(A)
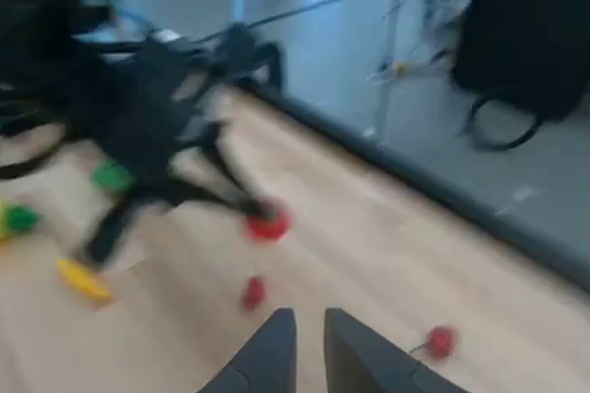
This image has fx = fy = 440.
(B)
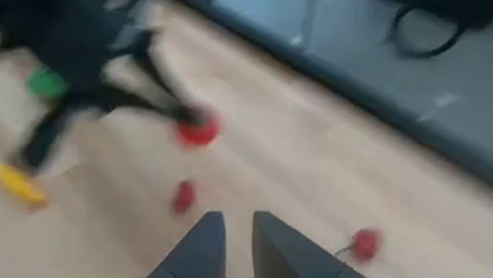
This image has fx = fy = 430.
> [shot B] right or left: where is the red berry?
Right
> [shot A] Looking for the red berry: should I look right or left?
Right
